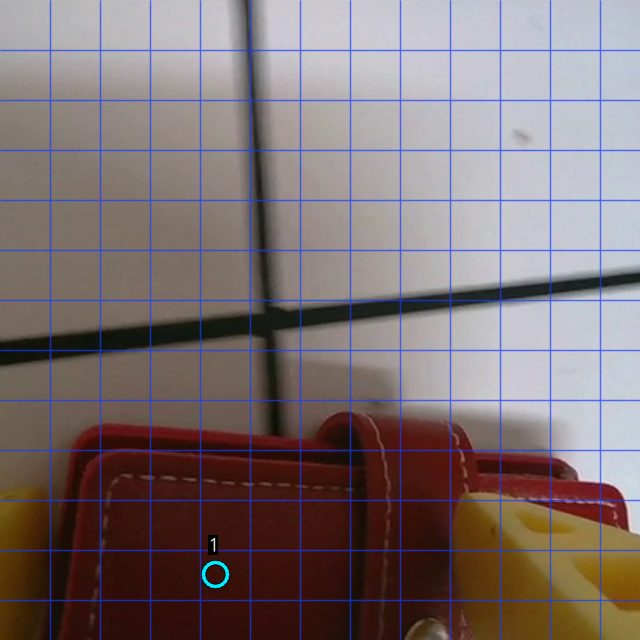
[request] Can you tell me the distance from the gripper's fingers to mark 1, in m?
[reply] 0.011 m.
